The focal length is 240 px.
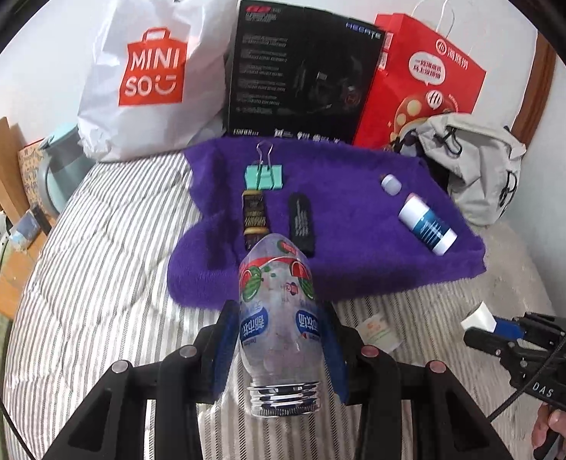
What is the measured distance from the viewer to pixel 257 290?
9.4cm

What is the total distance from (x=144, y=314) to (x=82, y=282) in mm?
81

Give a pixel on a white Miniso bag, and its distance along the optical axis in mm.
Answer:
[147, 72], 197 mm

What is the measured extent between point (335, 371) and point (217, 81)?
0.34 m

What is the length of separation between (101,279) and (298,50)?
14.25 inches

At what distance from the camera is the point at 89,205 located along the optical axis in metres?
0.23

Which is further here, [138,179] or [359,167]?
[359,167]

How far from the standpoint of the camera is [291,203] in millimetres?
245

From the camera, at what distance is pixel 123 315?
5.92 inches

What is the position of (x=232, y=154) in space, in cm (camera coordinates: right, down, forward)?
(-6.3, -9.6, 28.1)

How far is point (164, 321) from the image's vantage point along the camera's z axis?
0.513 feet

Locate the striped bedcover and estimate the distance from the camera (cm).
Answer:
[90, 269], 17.0 cm

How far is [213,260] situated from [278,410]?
0.12 meters

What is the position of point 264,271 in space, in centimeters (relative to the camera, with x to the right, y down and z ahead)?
(-0.8, 1.7, 9.7)

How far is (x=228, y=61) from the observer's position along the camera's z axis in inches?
10.31

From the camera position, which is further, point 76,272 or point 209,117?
point 209,117

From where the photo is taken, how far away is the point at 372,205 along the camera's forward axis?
11.21 inches

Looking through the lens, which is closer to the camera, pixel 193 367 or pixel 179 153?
pixel 193 367

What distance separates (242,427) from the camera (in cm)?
11.2
